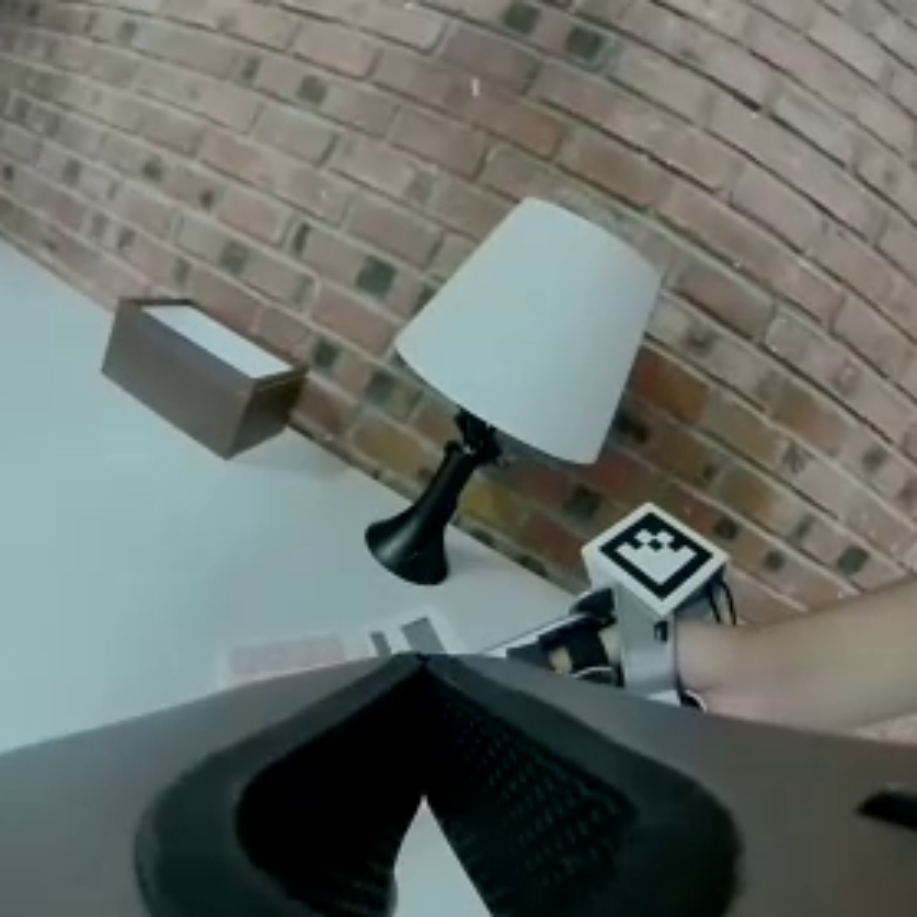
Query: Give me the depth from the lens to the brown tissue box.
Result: 482 millimeters
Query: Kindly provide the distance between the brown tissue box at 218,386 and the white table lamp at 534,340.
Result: 315 millimeters
